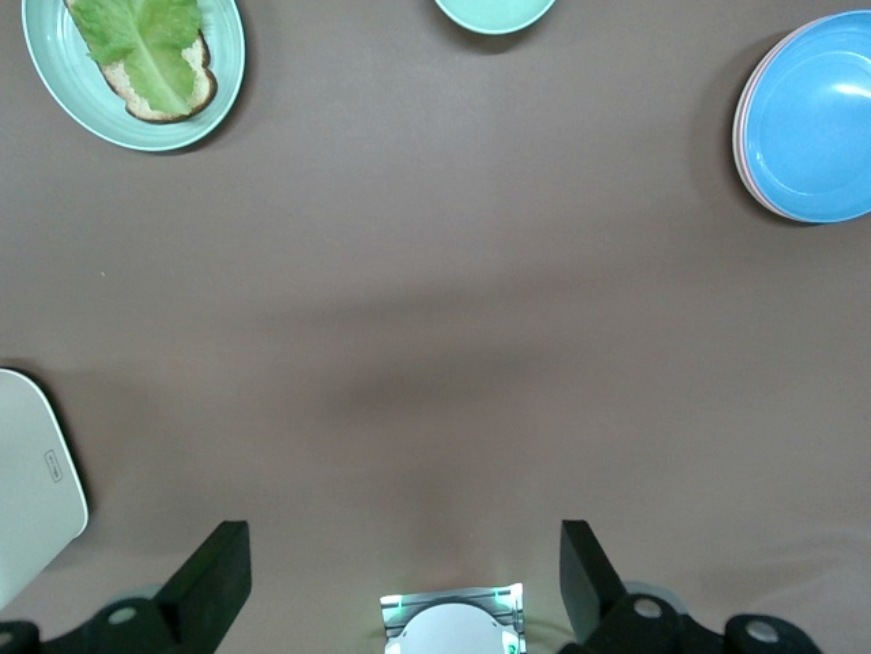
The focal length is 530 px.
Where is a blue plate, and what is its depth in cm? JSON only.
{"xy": [809, 109], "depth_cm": 54.2}
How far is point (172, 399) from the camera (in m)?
0.619
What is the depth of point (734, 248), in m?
0.593
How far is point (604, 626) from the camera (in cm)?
10.1
